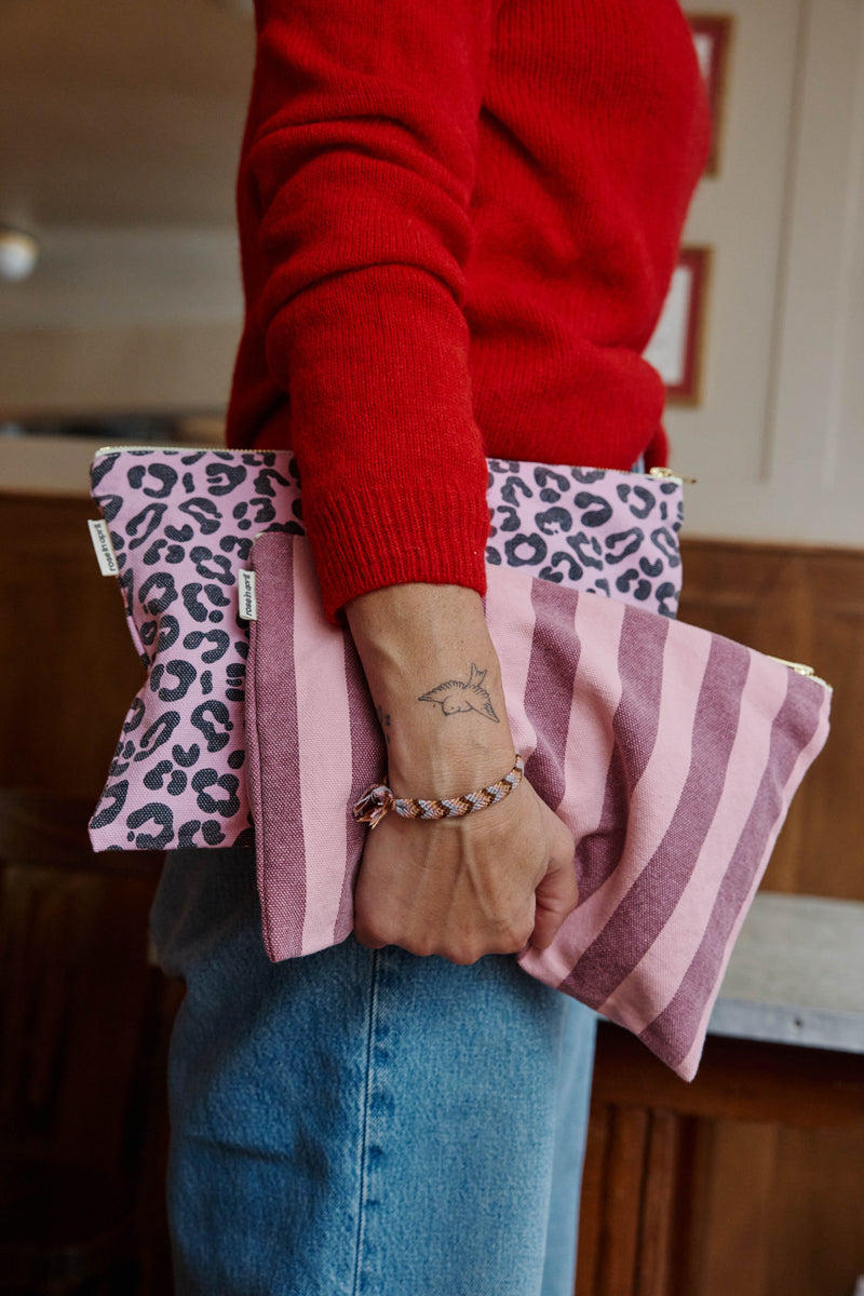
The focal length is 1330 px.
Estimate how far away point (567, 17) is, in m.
0.57
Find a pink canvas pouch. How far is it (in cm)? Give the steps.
Position in the image: (208, 634)
Edges: (142, 660), (670, 478)
Apparent size = sqrt((670 - 142)^2 + (660 - 478)^2) = 558 px
True size ≈ 22.8 cm
Depth = focal length * true size / apparent size = 1330 * 22.8 / 558 = 54.3 cm
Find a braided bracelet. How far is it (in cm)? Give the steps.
Position in the image: (435, 809)
Edges: (354, 812), (518, 784)
Apparent size = sqrt((518 - 354)^2 + (812 - 784)^2) = 166 px
True size ≈ 6.2 cm
Depth = focal length * true size / apparent size = 1330 * 6.2 / 166 = 49.7 cm
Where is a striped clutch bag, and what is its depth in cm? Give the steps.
Position in the image: (593, 757)
Edges: (246, 705), (774, 835)
Apparent size = sqrt((774 - 246)^2 + (835 - 705)^2) = 544 px
True size ≈ 22.5 cm
Depth = focal length * true size / apparent size = 1330 * 22.5 / 544 = 55.0 cm
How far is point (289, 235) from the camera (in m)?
0.53
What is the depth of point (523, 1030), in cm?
55.7
